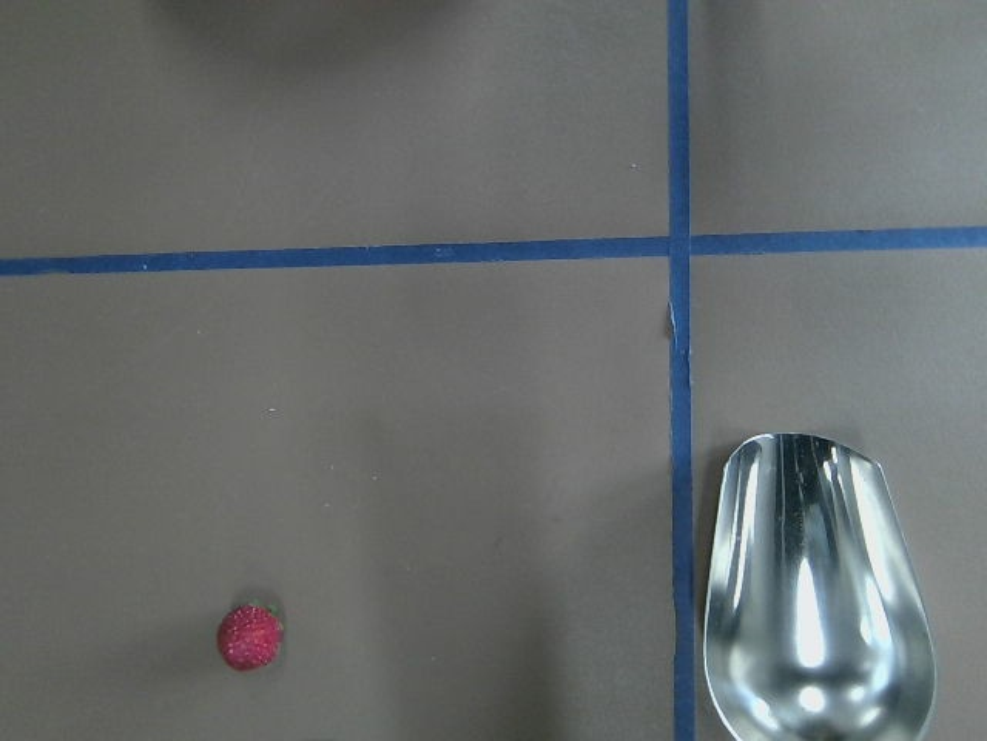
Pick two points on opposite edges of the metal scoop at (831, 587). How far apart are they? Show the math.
Physical span ≈ 9.3 cm
Edge pixels: (708, 587), (916, 587)
Span in pixels = 916 - 708 = 208 px
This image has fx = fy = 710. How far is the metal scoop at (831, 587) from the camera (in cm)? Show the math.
Distance = focal length · physical span / span in pixels = 710 · 9.3 / 208 = 31.7 cm
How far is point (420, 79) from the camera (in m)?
0.376
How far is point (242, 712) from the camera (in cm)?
38.1
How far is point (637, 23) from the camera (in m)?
0.362
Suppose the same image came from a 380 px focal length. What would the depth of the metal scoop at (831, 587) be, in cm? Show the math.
Distance = focal length · physical span / span in pixels = 380 · 9.3 / 208 = 17.0 cm
